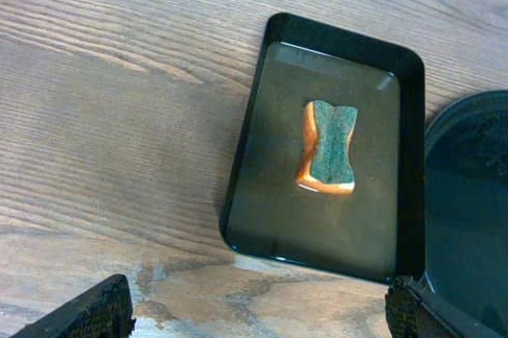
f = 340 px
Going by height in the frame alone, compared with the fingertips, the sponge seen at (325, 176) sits higher.
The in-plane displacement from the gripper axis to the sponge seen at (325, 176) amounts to 63 millimeters right and 73 millimeters down.
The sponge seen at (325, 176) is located 239 millimeters from the end effector's fingertips.
